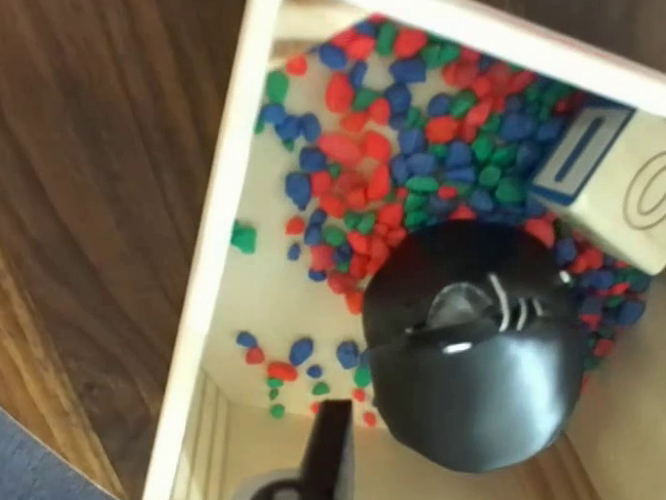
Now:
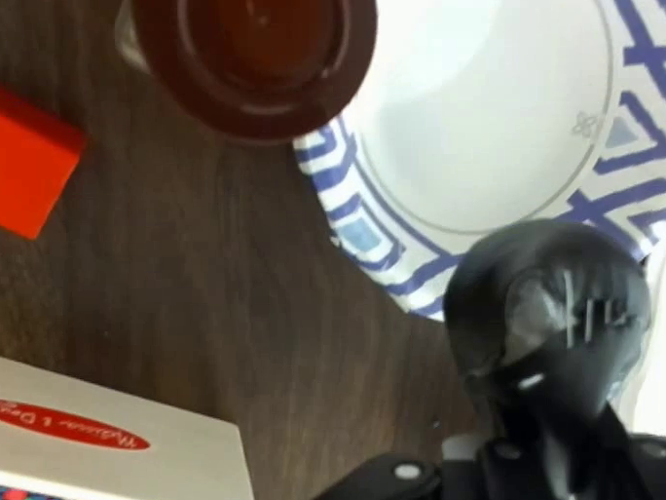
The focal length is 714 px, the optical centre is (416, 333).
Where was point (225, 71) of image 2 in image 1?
out of view
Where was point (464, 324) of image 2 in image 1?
moved
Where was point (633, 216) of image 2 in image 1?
out of view
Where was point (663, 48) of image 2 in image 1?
out of view
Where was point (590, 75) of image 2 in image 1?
out of view
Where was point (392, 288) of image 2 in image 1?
out of view
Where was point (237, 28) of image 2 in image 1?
out of view
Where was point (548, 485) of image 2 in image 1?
on the gripper
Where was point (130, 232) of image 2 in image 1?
out of view
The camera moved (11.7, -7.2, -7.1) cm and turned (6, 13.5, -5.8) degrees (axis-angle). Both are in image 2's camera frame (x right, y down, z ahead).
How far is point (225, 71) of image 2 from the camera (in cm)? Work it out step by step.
Match in image 1: out of view, so can't triangulate
Estimated depth ≈ 12.8 cm
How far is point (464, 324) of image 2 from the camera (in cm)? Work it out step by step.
Match in image 1: it moved, so can't triangulate
Estimated depth ≈ 14.9 cm
